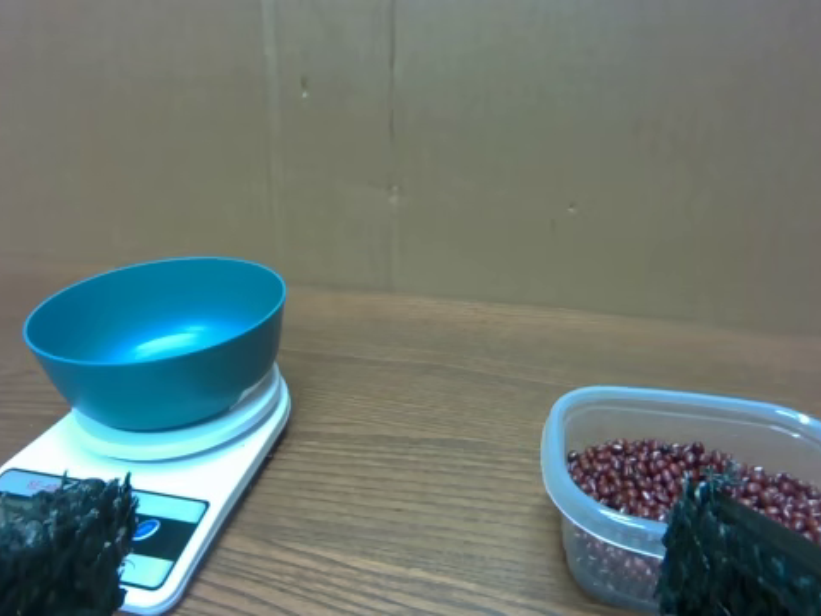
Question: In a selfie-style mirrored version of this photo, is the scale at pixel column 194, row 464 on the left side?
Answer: no

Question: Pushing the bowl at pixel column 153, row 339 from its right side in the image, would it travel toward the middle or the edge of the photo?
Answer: the edge

